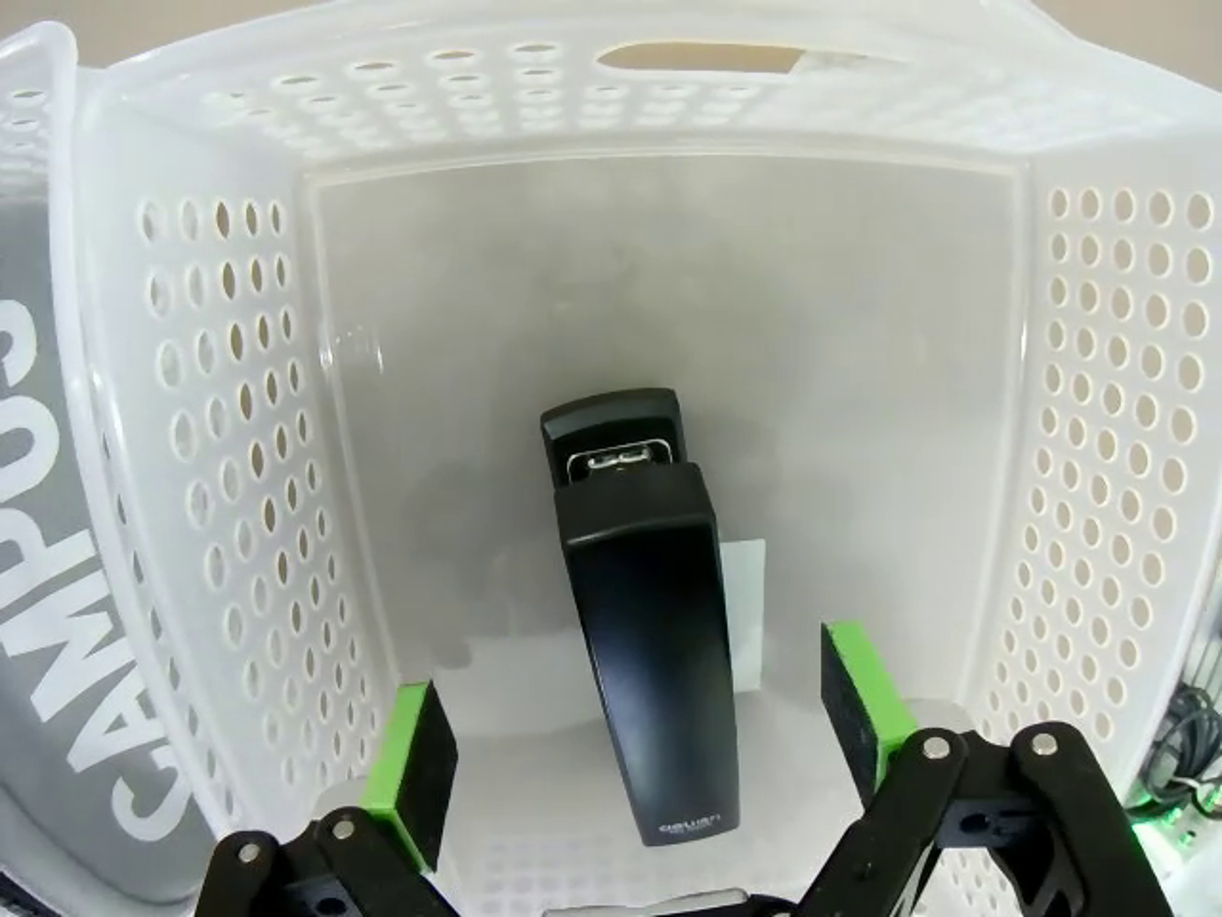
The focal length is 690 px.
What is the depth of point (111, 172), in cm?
7.8
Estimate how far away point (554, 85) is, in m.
0.116
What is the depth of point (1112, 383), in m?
0.142
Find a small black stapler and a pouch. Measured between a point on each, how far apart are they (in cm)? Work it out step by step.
Small black stapler: at (640, 648), depth ≈ 13.9 cm
Pouch: at (58, 574), depth ≈ 14.2 cm
Offset in the image plane ≈ 15.1 cm
Depth offset = 14.2 − 13.9 = 0.3 cm
Straight-line distance = √(offset in the image plane² + depth offset²) = √(15.1² + 0.3²) = 15.1 cm
